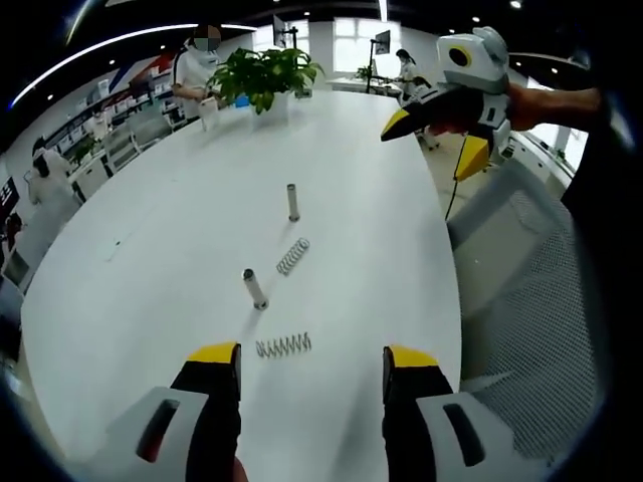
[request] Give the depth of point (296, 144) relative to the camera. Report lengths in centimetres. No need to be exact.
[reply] 52
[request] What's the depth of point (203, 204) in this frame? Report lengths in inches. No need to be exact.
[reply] 14
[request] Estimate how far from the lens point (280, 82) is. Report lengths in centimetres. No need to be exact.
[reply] 54
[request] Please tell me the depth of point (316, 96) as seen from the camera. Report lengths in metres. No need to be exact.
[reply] 1.16
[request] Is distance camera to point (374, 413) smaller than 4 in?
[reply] no
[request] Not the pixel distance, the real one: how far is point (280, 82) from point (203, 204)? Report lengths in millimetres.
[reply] 523
